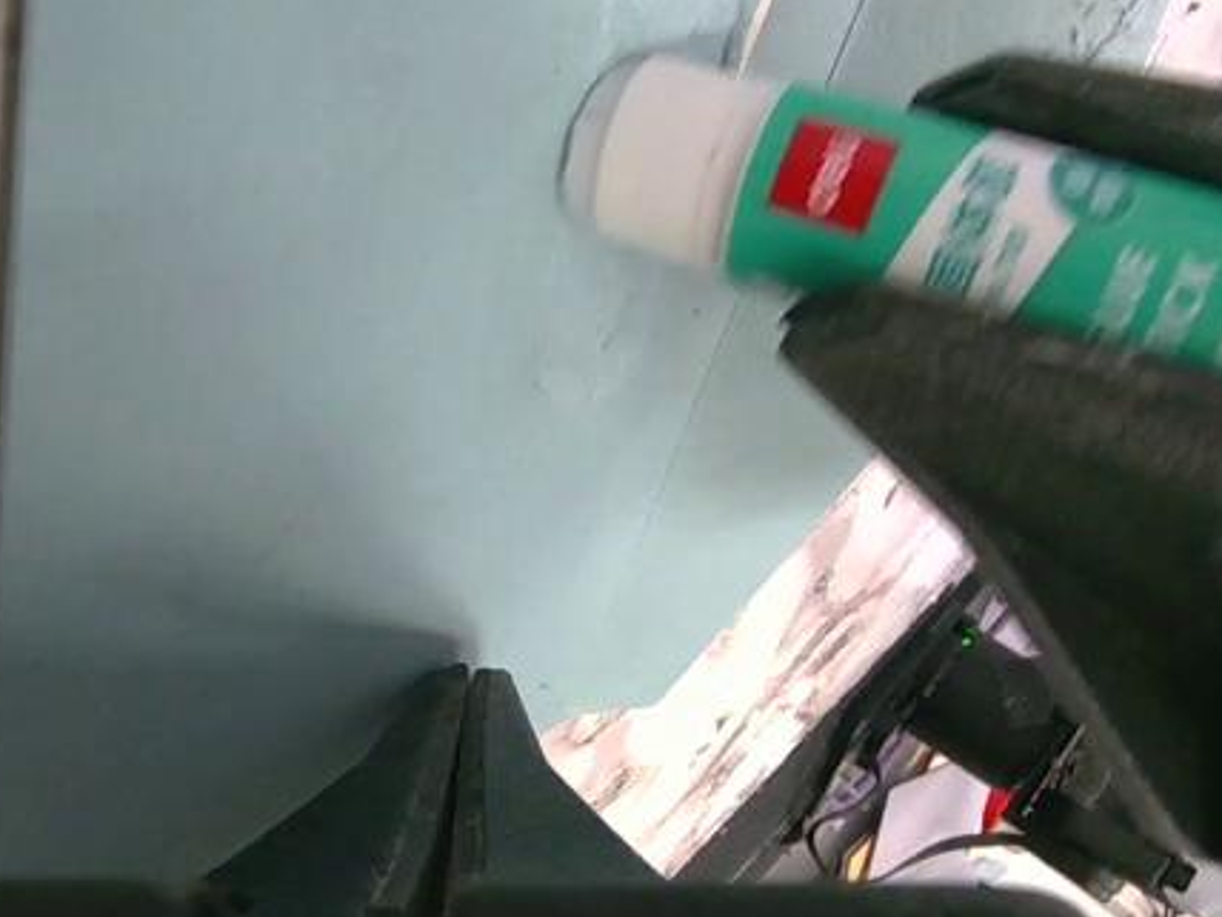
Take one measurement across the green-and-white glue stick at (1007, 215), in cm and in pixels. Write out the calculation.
Physical size ≈ 1.5 cm
Edges: (987, 310), (1025, 138)
Size in pixels = sqrt((1025 - 987)^2 + (310 - 138)^2) = 176 px
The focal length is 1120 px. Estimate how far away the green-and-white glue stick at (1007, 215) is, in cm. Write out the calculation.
Depth = focal length * physical size / size in pixels = 1120 * 1.5 / 176 = 9.5 cm
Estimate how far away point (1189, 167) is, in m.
0.094
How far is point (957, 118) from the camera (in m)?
0.102
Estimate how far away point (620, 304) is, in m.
0.129
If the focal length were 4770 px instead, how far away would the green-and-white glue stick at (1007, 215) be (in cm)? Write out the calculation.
Depth = focal length * physical size / size in pixels = 4770 * 1.5 / 176 = 40.7 cm
